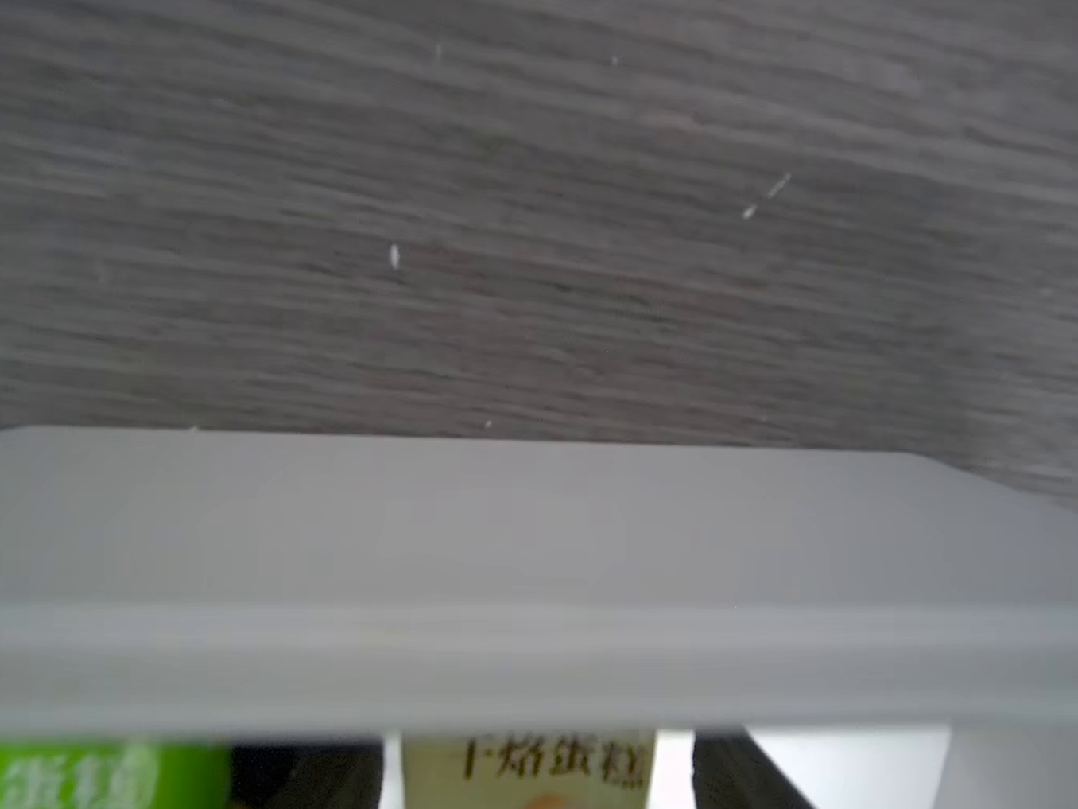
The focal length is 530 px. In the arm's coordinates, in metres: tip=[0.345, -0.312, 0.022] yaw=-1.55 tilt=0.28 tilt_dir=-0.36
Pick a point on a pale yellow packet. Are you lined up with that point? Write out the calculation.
Pale yellow packet: at (525, 807)
Where the gripper would land: (518, 756)
Error right in the image ≈ -0.001 m
Error up in the image ≈ 0.007 m (measured parallel to the ground, though from here the point appears below the landing spot)
Image right, in the arm's axes = (cos(yaw), sin(yaw)) = (cos(-1.55), sin(-1.55)) = (0.021, -1.000)
Image up, in the arm's axes = (-sin(yaw), cos(yaw)) = (1.000, 0.021)
Move = error right × image right + error up × image up = -0.001 × (0.021, -1.000) + 0.007 × (1.000, 0.021) = (0.007, 0.001) m
New position = tip + move = (0.345, -0.312) + (0.007, 0.001) = (0.352, -0.311) m
Length of the move = √(0.007² + 0.001²) = 0.007 m
Lined up (within 0.02 m)? 0.007 < 0.02, so yes
